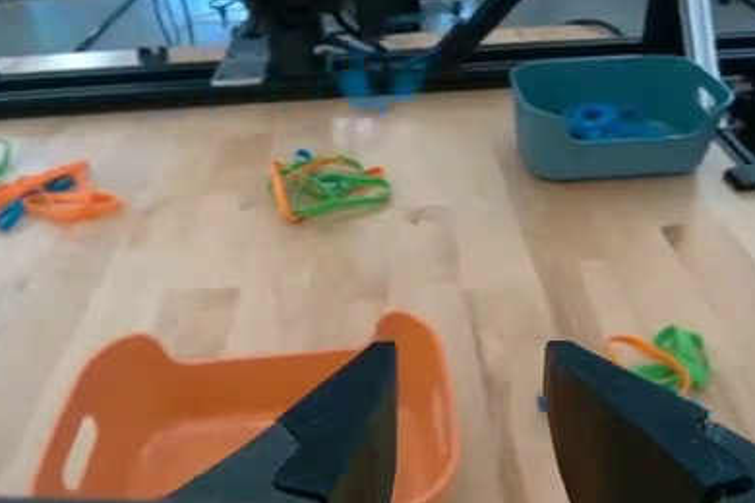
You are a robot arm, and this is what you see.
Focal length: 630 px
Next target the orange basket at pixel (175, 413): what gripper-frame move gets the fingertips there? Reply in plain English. Roughly 0.126 m to the left, 0.111 m down and 0.162 m forward.
